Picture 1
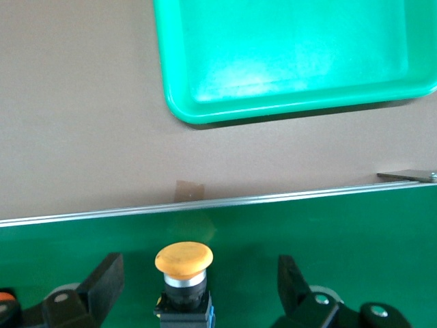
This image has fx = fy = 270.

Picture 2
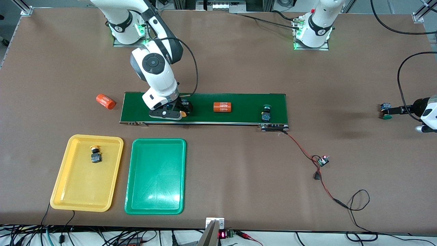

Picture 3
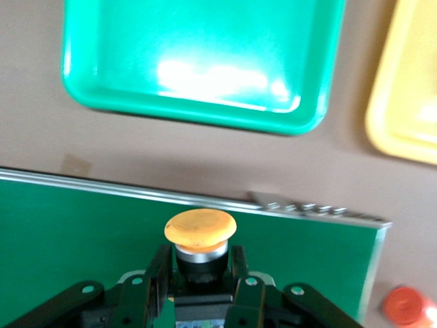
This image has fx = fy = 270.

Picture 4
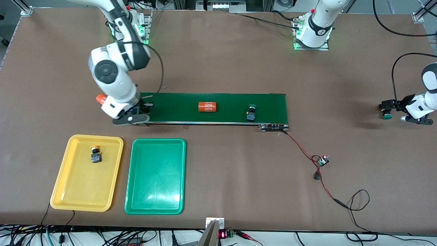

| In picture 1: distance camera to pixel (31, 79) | 27.0 centimeters |
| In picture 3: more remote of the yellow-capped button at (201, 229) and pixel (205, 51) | pixel (205, 51) |
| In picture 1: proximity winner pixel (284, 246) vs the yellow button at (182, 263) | the yellow button at (182, 263) |
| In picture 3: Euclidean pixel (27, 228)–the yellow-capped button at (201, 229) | 16.8 centimeters |
